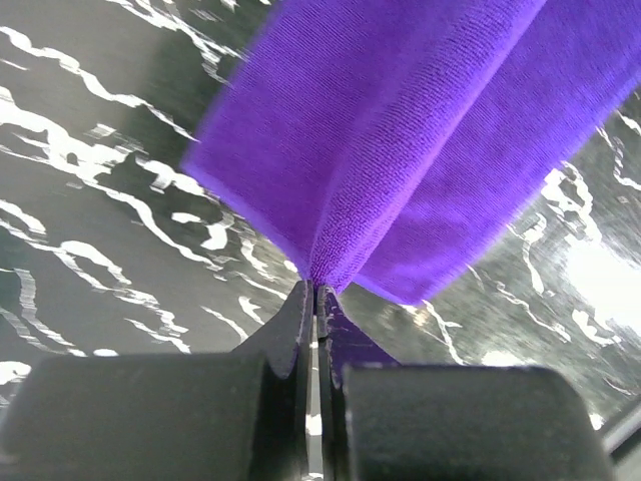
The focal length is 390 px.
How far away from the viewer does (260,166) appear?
207 mm

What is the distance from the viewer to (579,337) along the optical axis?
0.261 m

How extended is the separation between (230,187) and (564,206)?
0.196 metres

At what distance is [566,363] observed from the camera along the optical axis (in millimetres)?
268

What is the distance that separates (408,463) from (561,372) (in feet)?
0.980

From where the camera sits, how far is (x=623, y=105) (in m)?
0.216

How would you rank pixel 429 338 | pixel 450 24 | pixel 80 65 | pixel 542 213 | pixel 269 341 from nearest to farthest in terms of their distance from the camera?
pixel 269 341
pixel 450 24
pixel 80 65
pixel 542 213
pixel 429 338

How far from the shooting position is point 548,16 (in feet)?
0.624

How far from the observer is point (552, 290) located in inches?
9.83

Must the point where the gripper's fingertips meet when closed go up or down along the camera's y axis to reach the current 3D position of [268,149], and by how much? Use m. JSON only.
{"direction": "up", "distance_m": 0.069}

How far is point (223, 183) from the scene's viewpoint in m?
0.209

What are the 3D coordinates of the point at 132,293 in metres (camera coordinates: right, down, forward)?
(-0.117, 0.030, 0.239)

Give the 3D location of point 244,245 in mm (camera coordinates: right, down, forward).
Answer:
(-46, 0, 232)

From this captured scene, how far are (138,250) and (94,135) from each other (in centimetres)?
6.7

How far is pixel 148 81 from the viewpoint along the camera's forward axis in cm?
20.3

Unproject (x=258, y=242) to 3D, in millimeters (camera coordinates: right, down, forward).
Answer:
(-37, -1, 232)

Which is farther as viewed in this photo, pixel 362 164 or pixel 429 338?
pixel 429 338

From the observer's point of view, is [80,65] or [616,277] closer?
[80,65]

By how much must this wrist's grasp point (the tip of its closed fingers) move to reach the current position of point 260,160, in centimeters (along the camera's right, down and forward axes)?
(-3.0, -6.3, 5.7)

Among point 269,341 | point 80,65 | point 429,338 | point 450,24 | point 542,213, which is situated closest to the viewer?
point 269,341

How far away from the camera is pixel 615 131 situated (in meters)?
0.220

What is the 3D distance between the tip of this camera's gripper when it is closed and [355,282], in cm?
8.8

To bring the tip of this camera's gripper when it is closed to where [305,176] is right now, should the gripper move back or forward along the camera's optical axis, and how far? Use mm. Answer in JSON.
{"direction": "forward", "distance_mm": 58}

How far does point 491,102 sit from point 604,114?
66mm

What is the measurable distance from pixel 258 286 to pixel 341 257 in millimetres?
110

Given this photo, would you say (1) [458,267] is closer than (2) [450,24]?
No

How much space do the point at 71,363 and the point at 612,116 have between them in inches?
10.79
